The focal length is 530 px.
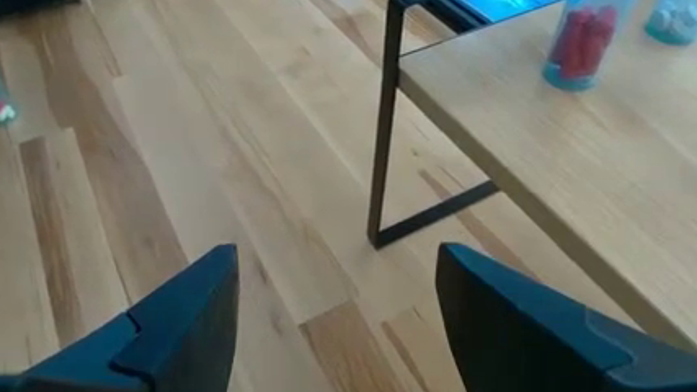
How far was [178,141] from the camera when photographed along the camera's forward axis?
0.41 meters

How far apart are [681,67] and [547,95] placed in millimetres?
69

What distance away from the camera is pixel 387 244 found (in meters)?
0.36

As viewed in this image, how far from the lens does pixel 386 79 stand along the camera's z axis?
25.4 cm

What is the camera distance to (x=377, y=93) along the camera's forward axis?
0.46 meters

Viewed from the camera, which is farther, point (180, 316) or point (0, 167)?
point (0, 167)

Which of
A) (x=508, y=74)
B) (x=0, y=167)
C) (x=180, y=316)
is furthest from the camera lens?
(x=0, y=167)

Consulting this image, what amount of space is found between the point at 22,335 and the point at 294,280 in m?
0.17

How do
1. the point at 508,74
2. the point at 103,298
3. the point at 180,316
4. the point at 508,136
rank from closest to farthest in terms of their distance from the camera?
the point at 180,316, the point at 508,136, the point at 508,74, the point at 103,298

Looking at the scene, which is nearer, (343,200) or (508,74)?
(508,74)

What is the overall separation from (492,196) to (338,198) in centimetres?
10.9

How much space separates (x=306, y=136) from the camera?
42.3 cm

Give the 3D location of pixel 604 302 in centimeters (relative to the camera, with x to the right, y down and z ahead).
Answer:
(15.5, 6.5, 34.0)

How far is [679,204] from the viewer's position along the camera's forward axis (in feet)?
0.65

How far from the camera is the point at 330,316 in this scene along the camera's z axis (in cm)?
32.4

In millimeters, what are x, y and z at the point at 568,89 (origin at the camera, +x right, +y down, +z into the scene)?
(96, -47, 239)

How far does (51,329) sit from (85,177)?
0.410 feet

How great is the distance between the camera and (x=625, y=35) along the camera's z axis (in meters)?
0.27

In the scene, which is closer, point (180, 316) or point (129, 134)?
point (180, 316)

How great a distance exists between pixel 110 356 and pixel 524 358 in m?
0.06

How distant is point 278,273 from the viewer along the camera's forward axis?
34.1 centimetres

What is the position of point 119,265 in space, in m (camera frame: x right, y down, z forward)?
(-0.151, 0.046, 0.338)

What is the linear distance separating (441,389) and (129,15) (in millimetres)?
467
